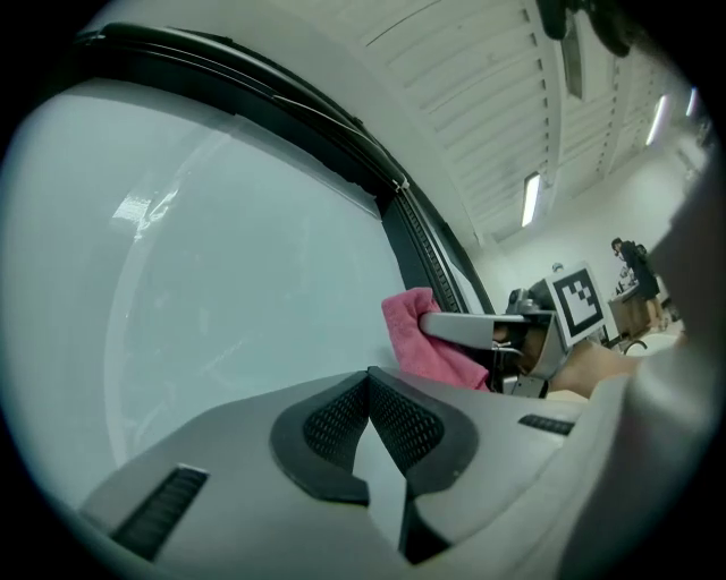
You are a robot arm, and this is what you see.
[request] How far does the camera sit from the surface at (503, 242)? Tell me briefly.
[reply] The camera is 2713 mm from the surface at (503, 242).
[request] Please tell me the depth of the surface at (277, 180) as seen from the camera. Tell me briefly.
[reply] It's roughly 217 mm from the lens.
[request] Please verify whether the lens is less than 360 mm from the surface at (467, 357). True or false?
[reply] True
[request] The surface at (410, 179) is how far from the surface at (277, 180)? Tell me briefly.
[reply] roughly 1635 mm
[request] distance from camera to the surface at (410, 179)? Tell me briefly.
[reply] It's roughly 1461 mm from the lens.
[request] Depth-wise, which is further back, the surface at (413, 352) or the surface at (302, 159)? Tell me briefly.
[reply] The surface at (302, 159) is the more distant one.
[request] How far does the surface at (413, 352) sit from the surface at (503, 242)? Tell me briefly.
[reply] Just about 3758 mm.
[request] Measure the surface at (243, 273) to the surface at (302, 159), straight line. Tell me briefly.
[reply] I'd say 309 mm.
